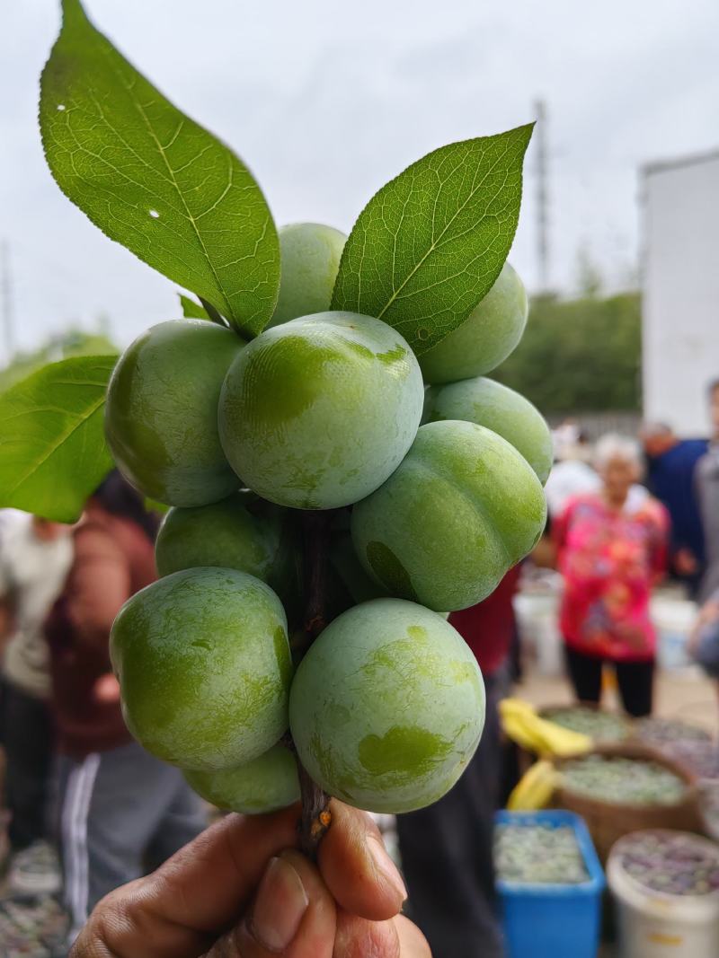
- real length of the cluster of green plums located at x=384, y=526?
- 0.121 m
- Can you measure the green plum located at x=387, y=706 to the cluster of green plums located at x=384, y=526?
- 0.037 m
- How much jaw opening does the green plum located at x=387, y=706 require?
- 0.041 m
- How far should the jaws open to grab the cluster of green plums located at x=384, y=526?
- 0.086 m
